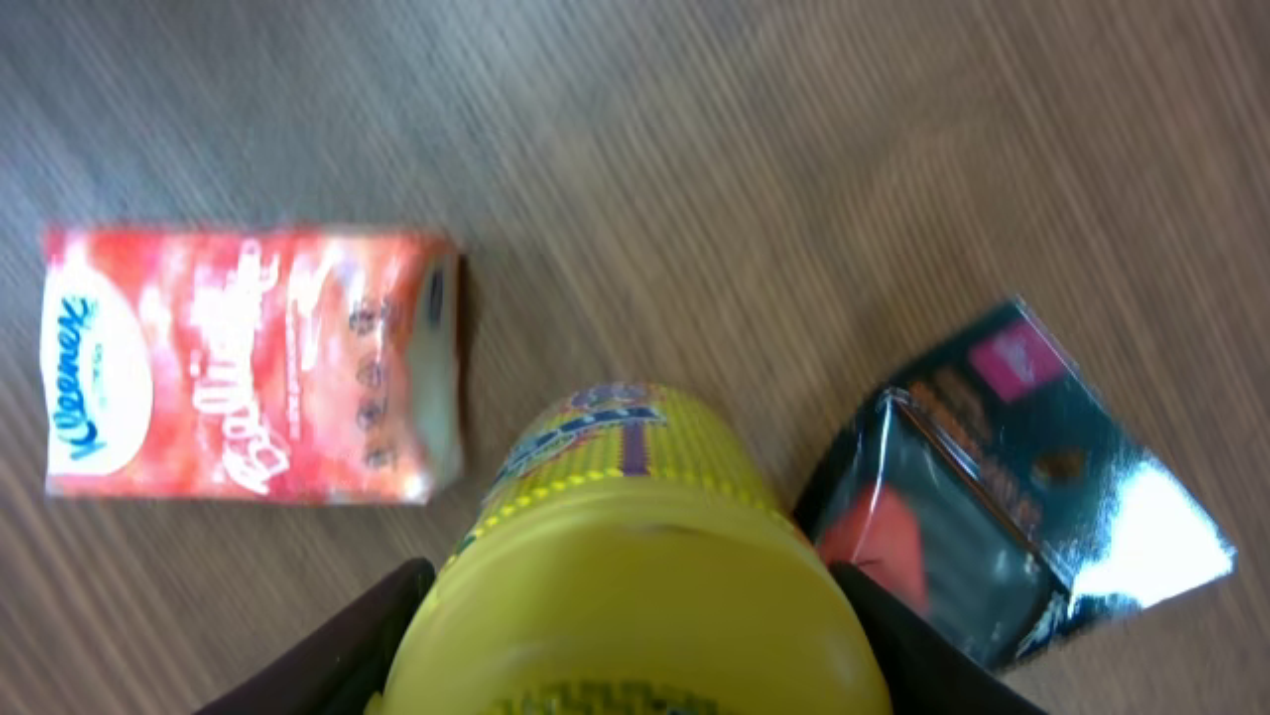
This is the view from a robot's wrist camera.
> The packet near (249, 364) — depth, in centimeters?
11.1 centimeters.
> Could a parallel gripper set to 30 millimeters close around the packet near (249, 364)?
Nope.
